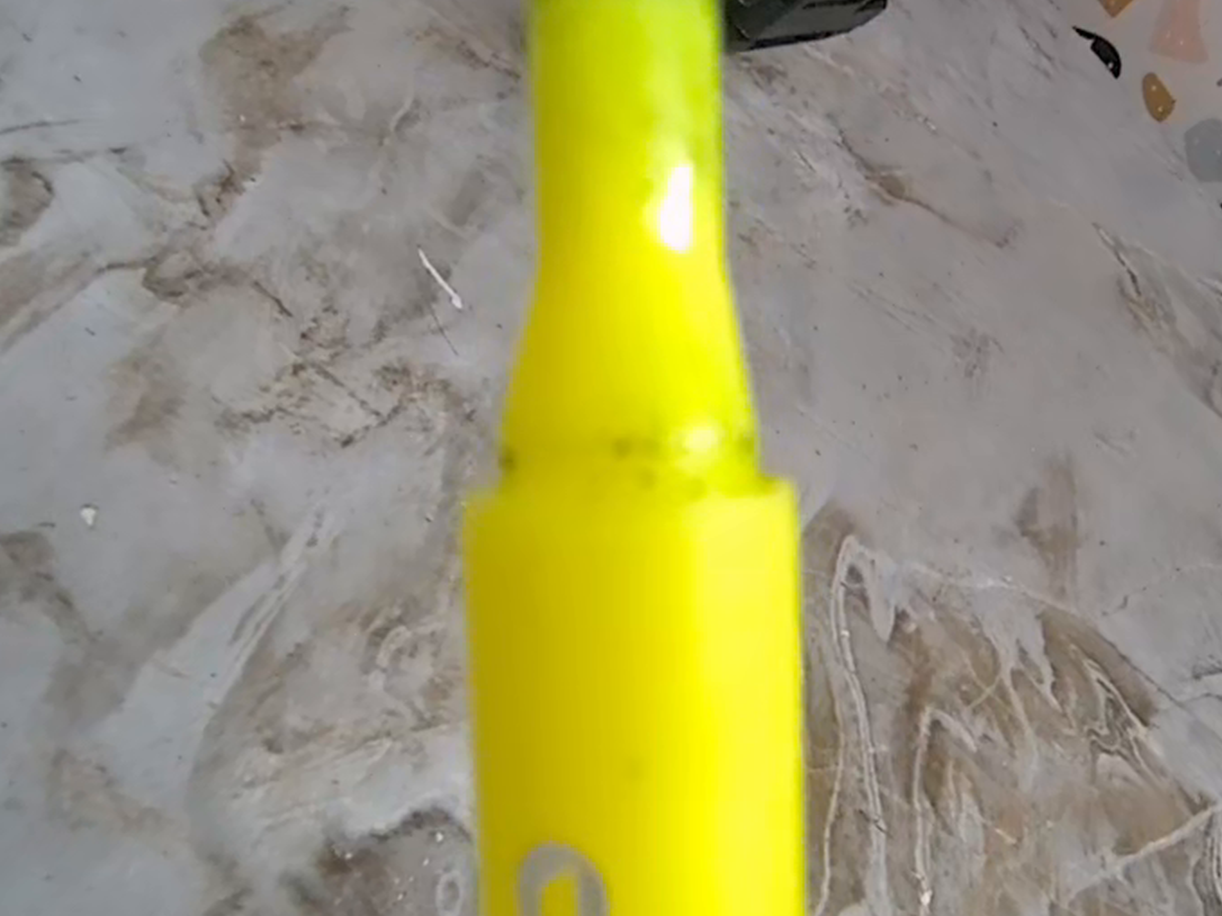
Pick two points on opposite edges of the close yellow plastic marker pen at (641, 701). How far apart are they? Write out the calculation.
True size ≈ 1.4 cm
Edges: (473, 705), (800, 698)
Size in the image = √((800 - 473)² + (705 - 698)²) = 327 px
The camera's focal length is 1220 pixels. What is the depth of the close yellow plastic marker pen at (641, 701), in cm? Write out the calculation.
Depth = focal length · true size / size in the image = 1220 · 1.4 / 327 = 5.2 cm
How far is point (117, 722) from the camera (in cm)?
20.4
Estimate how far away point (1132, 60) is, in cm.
70.9
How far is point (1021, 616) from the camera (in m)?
0.352
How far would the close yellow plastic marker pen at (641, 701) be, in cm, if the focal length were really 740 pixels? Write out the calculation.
Depth = focal length · true size / size in the image = 740 · 1.4 / 327 = 3.2 cm
